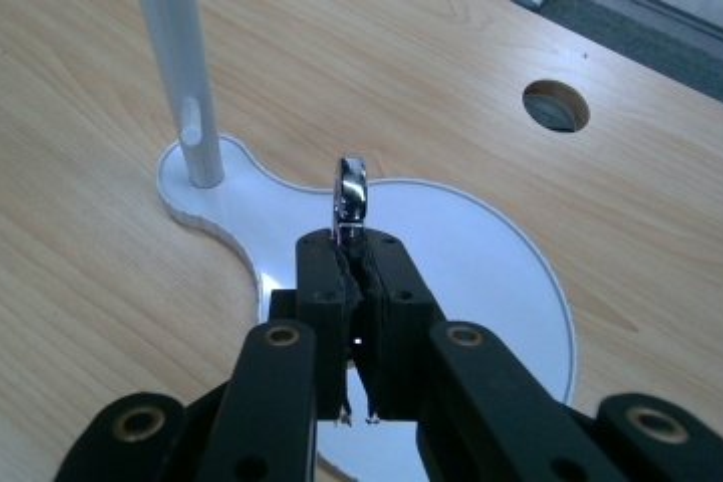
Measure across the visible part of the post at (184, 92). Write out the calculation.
True span ≈ 1.9 cm
Opposite edges: (167, 95), (210, 89)
Apparent span = √((210 − 167)² + (95 − 89)²) = 43 px
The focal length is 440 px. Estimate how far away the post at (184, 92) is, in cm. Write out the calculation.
Depth = focal length × true span ÷ apparent span = 440 × 1.9 ÷ 43 = 19.4 cm
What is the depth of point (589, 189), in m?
0.289
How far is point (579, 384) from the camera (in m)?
0.235
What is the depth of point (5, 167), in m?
0.262
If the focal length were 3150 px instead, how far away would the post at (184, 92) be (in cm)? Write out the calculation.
Depth = focal length × true span ÷ apparent span = 3150 × 1.9 ÷ 43 = 139.2 cm
